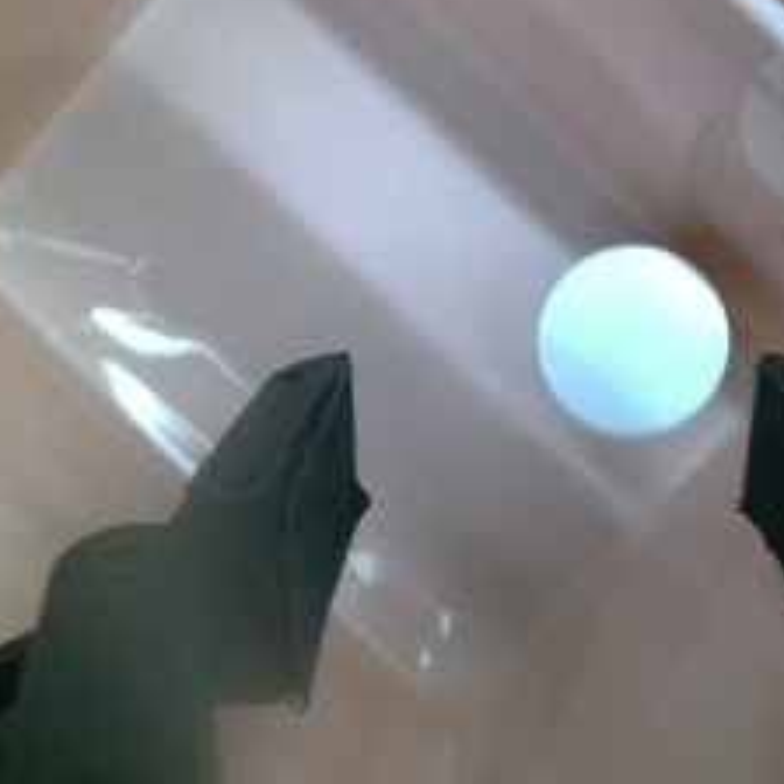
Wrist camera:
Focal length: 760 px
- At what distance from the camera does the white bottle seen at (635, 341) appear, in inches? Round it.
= 6
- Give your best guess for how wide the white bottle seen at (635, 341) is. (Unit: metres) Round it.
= 0.04
